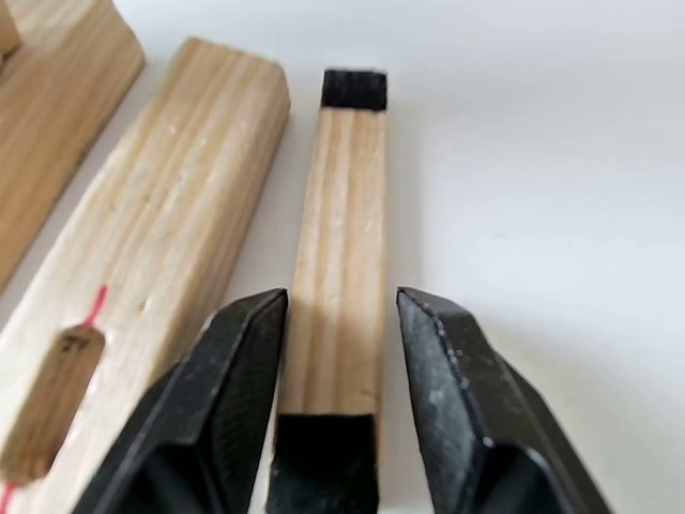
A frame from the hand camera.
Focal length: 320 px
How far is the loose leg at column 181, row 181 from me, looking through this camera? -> 88 millimeters
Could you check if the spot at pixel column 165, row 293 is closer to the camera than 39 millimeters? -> Nope
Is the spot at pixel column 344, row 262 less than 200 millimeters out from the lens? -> Yep
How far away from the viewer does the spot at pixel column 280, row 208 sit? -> 111 millimeters
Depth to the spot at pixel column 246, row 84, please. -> 104 millimeters
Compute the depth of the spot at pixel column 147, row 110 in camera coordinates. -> 97 millimeters
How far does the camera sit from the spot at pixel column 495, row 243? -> 108 millimeters
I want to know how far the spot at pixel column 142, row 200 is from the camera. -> 85 millimeters
